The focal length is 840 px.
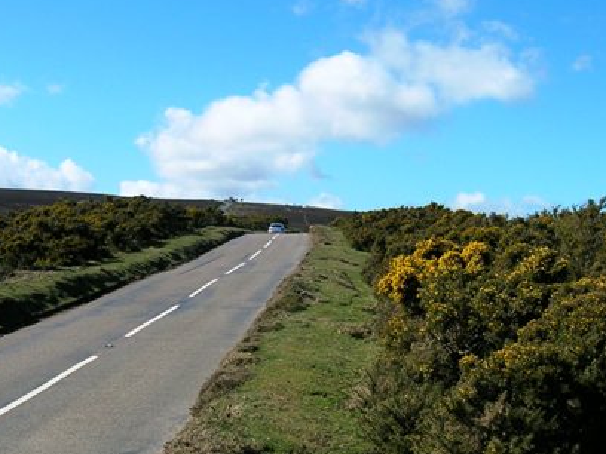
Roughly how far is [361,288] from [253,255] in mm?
15901

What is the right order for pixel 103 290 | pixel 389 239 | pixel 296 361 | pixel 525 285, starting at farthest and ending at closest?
pixel 389 239 → pixel 103 290 → pixel 296 361 → pixel 525 285

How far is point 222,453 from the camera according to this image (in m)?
9.71

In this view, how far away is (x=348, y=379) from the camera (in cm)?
1513

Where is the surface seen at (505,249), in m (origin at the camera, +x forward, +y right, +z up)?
(18.45, 4.38, -0.51)

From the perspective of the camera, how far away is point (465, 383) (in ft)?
32.1

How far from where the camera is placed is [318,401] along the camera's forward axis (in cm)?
1326

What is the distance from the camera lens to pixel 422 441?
10.0 meters

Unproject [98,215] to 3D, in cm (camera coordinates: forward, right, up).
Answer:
(5133, -1253, 68)

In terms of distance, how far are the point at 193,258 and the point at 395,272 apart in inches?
1109

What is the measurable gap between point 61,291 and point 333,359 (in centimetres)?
1281

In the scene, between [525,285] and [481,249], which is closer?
[525,285]

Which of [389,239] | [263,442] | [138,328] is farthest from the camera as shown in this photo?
[389,239]

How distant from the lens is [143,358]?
16936mm

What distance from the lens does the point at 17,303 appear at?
2255 cm

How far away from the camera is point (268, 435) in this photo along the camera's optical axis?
10982 millimetres

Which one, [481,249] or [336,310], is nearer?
[481,249]

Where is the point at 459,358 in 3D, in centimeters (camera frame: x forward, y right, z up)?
(1168, 216, -181)

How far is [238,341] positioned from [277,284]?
42.4 ft

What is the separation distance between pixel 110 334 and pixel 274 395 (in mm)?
7927

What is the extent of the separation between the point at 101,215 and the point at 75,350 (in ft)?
114

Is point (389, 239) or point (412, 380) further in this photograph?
point (389, 239)

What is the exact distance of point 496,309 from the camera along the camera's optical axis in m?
12.0
